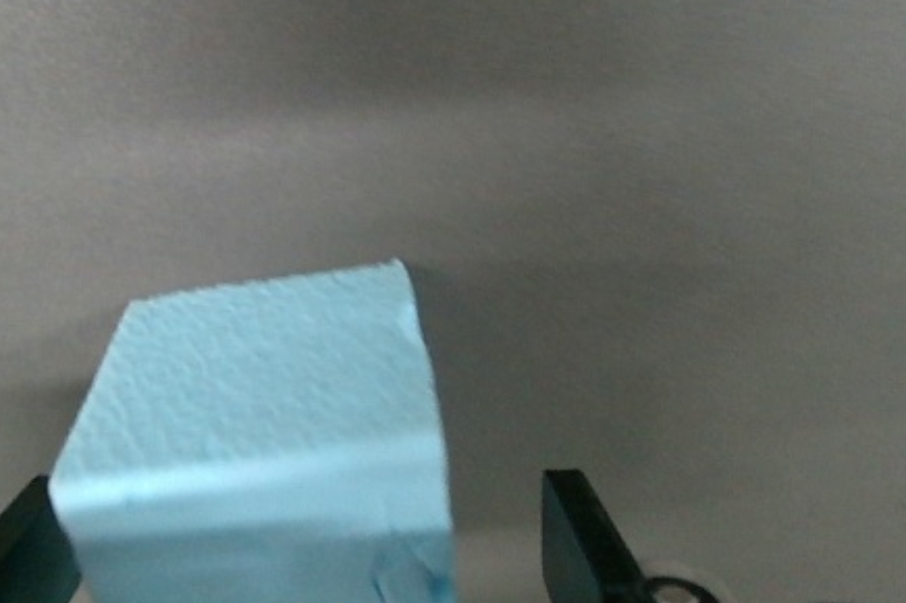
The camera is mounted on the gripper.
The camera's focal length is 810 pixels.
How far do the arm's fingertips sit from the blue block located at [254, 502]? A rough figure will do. Around 0.06 metres to the blue block located at [254, 502].
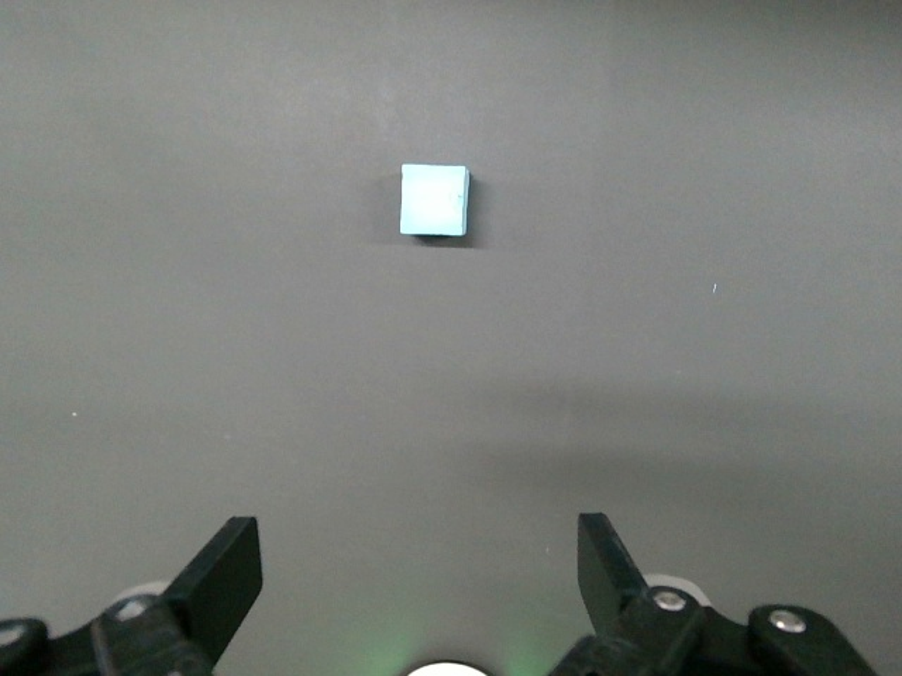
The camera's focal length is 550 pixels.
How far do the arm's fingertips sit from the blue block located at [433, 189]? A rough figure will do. Around 0.38 metres to the blue block located at [433, 189].
